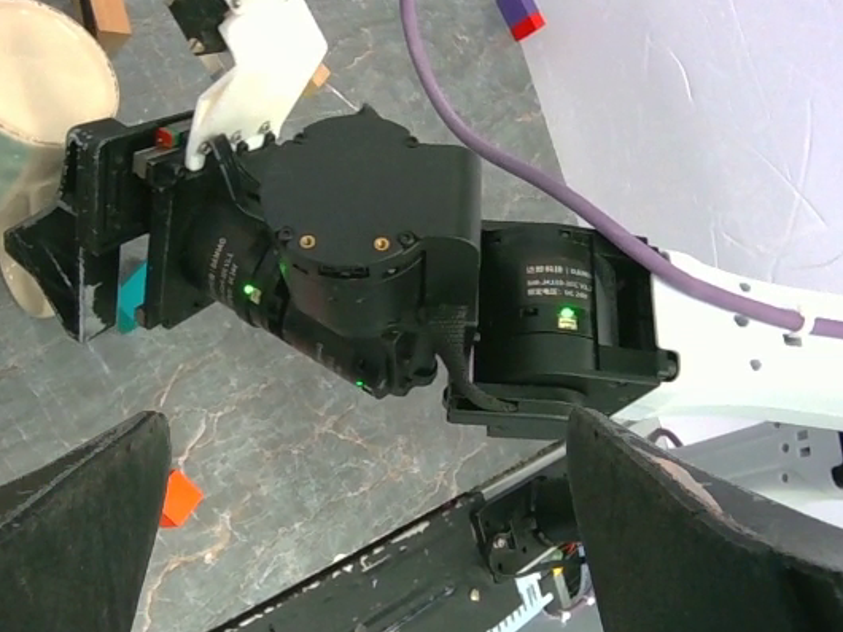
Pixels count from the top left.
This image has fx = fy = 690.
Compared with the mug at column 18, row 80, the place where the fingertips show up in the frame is lower.
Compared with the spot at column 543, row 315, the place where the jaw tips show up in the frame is lower.
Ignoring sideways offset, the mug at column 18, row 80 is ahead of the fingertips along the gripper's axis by 193 millimetres.
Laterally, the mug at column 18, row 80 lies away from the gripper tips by 151 millimetres left.
